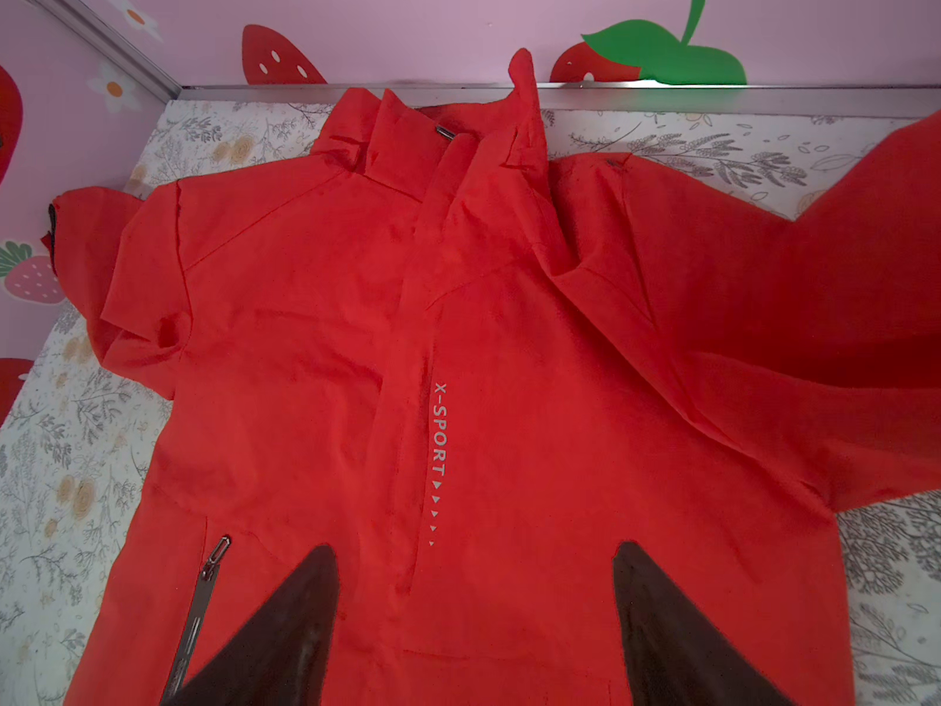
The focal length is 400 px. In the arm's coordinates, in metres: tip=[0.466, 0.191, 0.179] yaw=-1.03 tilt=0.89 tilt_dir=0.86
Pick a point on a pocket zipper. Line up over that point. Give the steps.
Pocket zipper: pixel (206, 579)
Where the gripper would land: (562, 539)
Gap right in the picture: about -0.276 m
Gap up in the picture: about -0.037 m
Picture right, in the arm's axes = (cos(yaw), sin(yaw)) = (cos(-1.03), sin(-1.03)) = (0.515, -0.857)
Picture up, in the arm's axes = (-sin(yaw), cos(yaw)) = (0.857, 0.515)
Move = gap right * picture right + gap up * picture up = -0.276 * (0.515, -0.857) + (-0.037) * (0.857, 0.515) = (-0.174, 0.217) m
Target = tip + move = (0.466, 0.191) + (-0.174, 0.217) = (0.292, 0.408) m
Length of the move = sqrt((-0.174)^2 + 0.217^2) = 0.278 m
Lined up before the move (within 0.02 m)? 0.278 >= 0.02, so no
